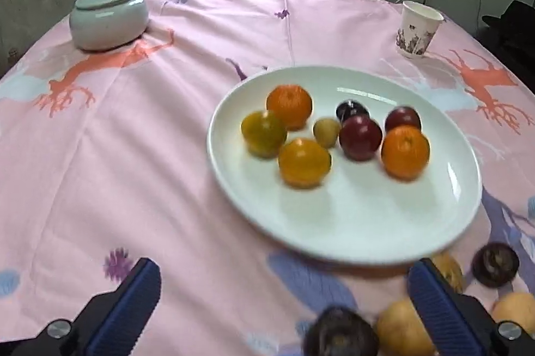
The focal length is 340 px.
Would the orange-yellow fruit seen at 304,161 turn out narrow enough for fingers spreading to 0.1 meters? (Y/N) Y
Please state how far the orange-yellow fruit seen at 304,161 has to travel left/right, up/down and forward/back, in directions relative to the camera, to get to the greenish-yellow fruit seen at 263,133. left by 0.033 meters / up by 0.024 meters / forward by 0.015 meters
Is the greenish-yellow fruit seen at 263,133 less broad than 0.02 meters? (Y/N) N
